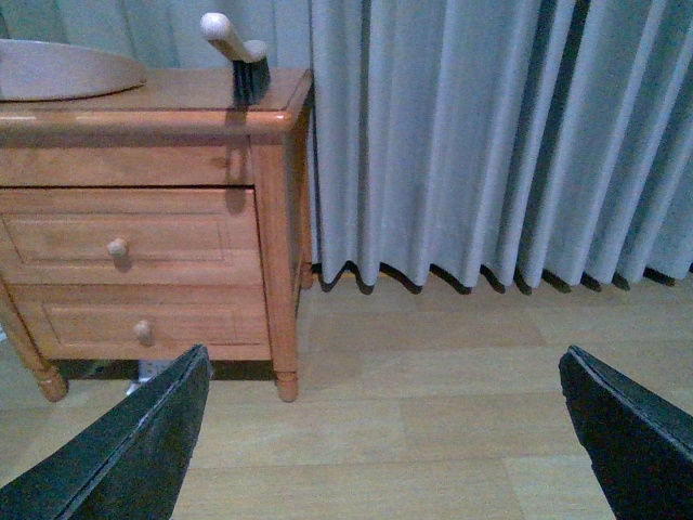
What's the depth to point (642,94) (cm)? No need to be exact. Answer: About 83cm.
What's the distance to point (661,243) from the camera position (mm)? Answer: About 1034mm.
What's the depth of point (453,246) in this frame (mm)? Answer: About 1012mm.
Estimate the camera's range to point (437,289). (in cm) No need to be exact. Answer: About 112cm.
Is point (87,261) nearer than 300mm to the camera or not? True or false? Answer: False.
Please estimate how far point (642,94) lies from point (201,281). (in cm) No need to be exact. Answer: About 88cm.
